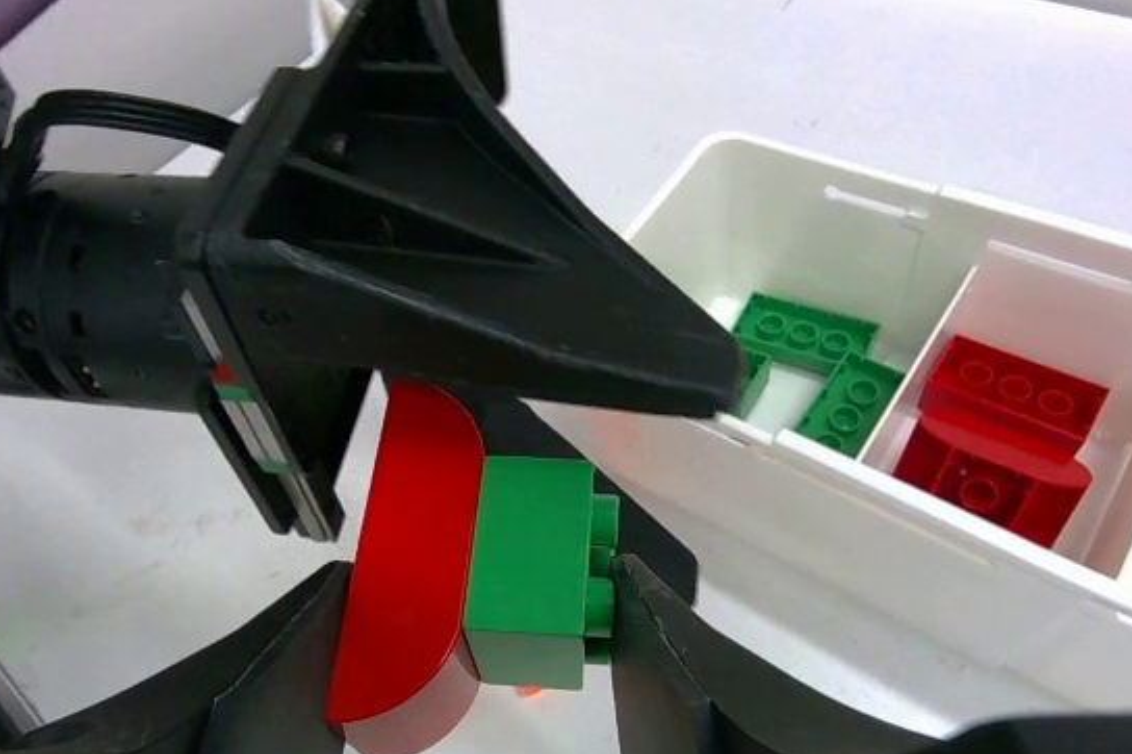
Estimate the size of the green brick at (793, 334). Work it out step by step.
Real size ≈ 6.1 cm
Opposite edges: (739, 321), (866, 353)
Size in pixels = sqrt((866 - 739)^2 + (353 - 321)^2) = 131 px
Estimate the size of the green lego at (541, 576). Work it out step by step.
Real size ≈ 3.9 cm
Opposite edges: (533, 684), (550, 458)
Size in pixels = sqrt((550 - 533)^2 + (684 - 458)^2) = 227 px
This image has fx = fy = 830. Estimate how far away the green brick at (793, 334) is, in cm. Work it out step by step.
Distance from the camera = focal length * real size / size in pixels = 830 * 6.1 / 131 = 38.6 cm
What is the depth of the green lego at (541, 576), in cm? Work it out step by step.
Distance from the camera = focal length * real size / size in pixels = 830 * 3.9 / 227 = 14.3 cm
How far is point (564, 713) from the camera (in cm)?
33.1
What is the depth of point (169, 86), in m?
0.639
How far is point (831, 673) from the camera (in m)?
0.321
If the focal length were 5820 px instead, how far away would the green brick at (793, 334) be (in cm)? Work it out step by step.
Distance from the camera = focal length * real size / size in pixels = 5820 * 6.1 / 131 = 271.0 cm
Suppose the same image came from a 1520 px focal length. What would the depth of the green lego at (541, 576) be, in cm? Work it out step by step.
Distance from the camera = focal length * real size / size in pixels = 1520 * 3.9 / 227 = 26.1 cm
